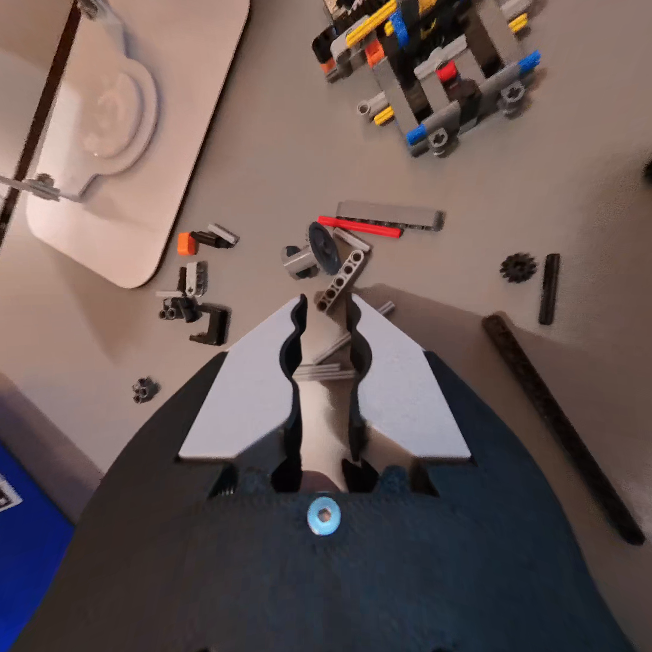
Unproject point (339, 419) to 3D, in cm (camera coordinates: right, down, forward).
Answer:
(0.8, 5.3, 15.5)

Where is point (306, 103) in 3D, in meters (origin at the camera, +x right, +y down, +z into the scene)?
(-0.012, -0.134, 0.165)

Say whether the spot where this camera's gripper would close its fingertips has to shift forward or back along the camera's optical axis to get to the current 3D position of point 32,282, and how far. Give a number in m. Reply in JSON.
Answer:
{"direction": "forward", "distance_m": 0.095}

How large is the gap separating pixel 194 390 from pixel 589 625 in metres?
0.090

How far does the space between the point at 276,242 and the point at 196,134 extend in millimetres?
99

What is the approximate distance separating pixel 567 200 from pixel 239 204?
17.7cm

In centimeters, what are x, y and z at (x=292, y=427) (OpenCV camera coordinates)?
(-0.9, 2.6, 7.1)

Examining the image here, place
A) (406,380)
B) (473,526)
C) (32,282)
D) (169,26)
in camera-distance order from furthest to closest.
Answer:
1. (32,282)
2. (169,26)
3. (406,380)
4. (473,526)

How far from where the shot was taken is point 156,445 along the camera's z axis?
0.213ft

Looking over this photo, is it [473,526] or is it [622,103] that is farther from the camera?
[622,103]

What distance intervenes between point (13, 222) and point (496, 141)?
15.63 inches

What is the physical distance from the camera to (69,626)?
3.8 centimetres

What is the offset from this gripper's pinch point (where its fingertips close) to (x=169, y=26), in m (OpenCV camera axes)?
(-0.112, -0.199, 0.044)

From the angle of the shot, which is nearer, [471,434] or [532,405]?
[471,434]

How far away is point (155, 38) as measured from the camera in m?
0.200

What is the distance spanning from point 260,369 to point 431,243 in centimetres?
10.9

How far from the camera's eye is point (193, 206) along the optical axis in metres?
0.191

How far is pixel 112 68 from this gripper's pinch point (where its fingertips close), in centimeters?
24.7

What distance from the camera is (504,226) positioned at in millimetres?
131

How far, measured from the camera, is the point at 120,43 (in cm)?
20.3

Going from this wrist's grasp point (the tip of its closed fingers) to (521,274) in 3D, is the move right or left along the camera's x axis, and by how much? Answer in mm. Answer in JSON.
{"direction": "right", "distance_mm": 87}

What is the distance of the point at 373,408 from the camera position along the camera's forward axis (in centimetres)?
7.4

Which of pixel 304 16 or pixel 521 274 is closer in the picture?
pixel 521 274

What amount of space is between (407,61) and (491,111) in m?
0.051

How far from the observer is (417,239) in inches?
5.66

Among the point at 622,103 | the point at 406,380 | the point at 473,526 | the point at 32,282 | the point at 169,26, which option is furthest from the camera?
the point at 32,282

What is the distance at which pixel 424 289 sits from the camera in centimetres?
14.2
